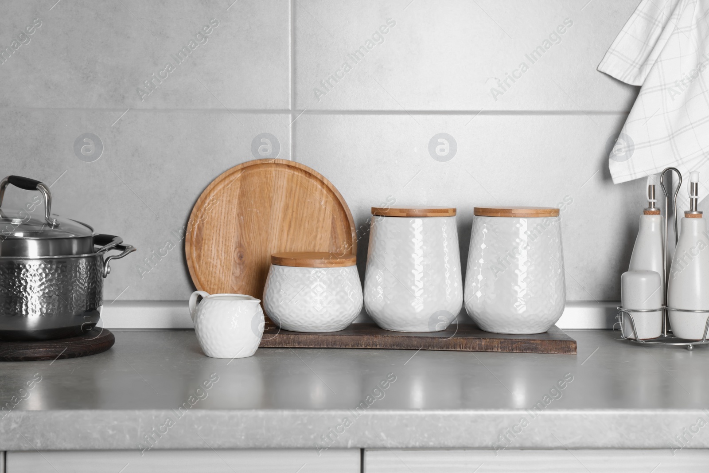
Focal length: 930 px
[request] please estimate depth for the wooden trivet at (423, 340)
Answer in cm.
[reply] 112.5cm, roughly.
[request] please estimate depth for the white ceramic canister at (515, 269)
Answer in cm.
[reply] 113.7cm, roughly.
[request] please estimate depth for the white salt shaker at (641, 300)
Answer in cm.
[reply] 115.7cm, roughly.
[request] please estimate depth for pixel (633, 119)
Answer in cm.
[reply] 122.1cm, roughly.
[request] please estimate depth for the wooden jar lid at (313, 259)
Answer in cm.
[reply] 113.3cm, roughly.
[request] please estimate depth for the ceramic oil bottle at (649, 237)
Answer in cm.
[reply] 118.2cm, roughly.
